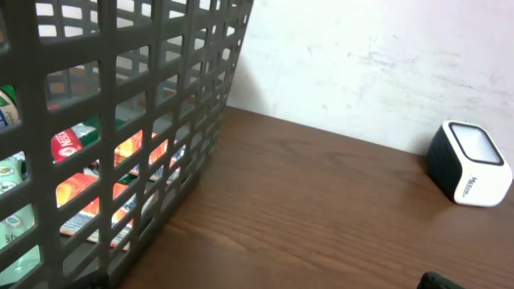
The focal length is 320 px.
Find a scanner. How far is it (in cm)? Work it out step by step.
Location: (469, 164)
Opposite edges: (437, 130), (498, 202)
Size in the image = √((498 - 437)² + (202 - 130)²) = 94 px
True size ≈ 13.9 cm
Depth = focal length · true size / size in the image = 320 · 13.9 / 94 = 47.3 cm
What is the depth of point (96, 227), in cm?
17.4
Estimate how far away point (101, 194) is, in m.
0.164
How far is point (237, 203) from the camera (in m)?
0.375
